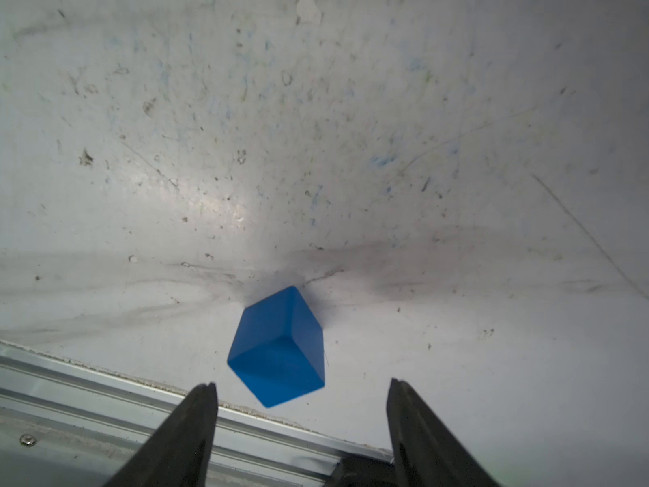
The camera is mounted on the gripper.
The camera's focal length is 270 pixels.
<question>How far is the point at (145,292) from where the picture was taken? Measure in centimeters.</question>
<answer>12.6</answer>
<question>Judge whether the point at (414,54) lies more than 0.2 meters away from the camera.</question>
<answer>No</answer>
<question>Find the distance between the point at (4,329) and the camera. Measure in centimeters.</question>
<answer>13.4</answer>
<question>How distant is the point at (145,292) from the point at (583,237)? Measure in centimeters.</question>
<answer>19.6</answer>
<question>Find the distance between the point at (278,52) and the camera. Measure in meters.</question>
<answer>0.090</answer>
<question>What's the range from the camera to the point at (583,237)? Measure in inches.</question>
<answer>4.8</answer>
